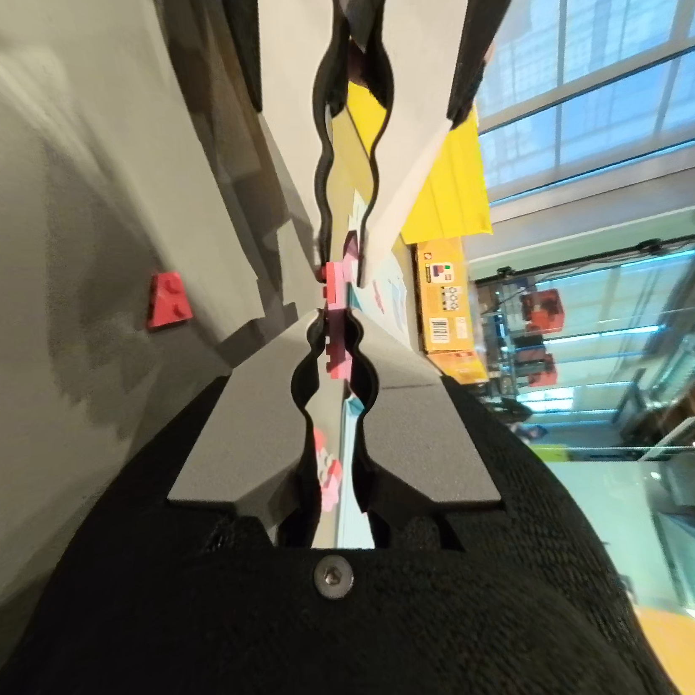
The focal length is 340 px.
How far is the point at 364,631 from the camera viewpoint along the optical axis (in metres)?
0.045

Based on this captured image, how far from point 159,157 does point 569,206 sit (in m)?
3.947

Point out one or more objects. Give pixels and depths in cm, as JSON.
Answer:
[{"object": "instruction sheet", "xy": [387, 288], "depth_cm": 33.6}, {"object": "yellow set box", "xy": [444, 301], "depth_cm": 43.6}]

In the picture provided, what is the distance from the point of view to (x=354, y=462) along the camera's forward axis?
7.9cm

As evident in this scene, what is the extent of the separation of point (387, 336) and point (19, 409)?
3.83 inches

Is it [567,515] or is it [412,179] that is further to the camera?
[412,179]

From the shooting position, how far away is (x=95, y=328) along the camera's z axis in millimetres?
90

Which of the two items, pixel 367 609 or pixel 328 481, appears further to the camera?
pixel 328 481

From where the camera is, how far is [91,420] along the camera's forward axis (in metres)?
0.086

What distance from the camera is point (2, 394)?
71 millimetres

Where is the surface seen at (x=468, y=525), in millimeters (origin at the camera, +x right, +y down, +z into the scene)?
(22, 32, 62)

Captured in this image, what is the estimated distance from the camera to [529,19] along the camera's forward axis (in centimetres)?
220.9

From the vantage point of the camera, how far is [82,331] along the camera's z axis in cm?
8.7

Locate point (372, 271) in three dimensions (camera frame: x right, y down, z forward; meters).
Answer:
(0.010, -0.031, 0.136)

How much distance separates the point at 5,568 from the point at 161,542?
4.1 centimetres

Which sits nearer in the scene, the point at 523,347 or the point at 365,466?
the point at 365,466

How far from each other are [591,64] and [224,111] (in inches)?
134.82

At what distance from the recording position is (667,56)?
2336 millimetres
